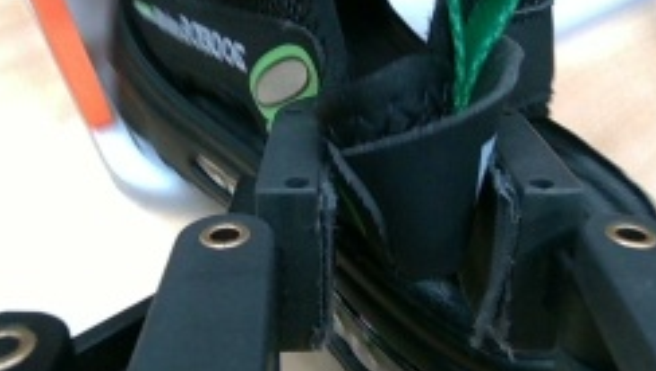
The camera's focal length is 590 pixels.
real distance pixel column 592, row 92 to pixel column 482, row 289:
6 inches
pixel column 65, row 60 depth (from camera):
6 inches
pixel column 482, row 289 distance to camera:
4 inches
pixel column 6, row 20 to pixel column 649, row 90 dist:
9 inches
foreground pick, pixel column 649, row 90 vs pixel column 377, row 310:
Pixel column 377, row 310
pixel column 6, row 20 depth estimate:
9 inches
